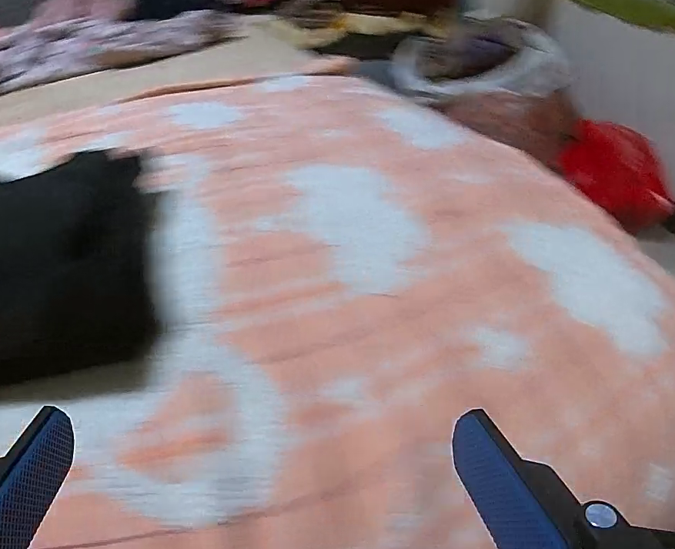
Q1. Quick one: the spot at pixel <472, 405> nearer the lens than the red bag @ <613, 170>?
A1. yep

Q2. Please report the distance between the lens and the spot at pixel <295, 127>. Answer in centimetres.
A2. Estimated at 50.3 centimetres.

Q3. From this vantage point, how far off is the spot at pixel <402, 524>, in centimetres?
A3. 17.7 centimetres.

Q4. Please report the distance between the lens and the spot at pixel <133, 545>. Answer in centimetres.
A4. That's 15.7 centimetres.

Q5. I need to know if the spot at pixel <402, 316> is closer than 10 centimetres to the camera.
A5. nope

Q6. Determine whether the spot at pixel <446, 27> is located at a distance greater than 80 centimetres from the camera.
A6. yep

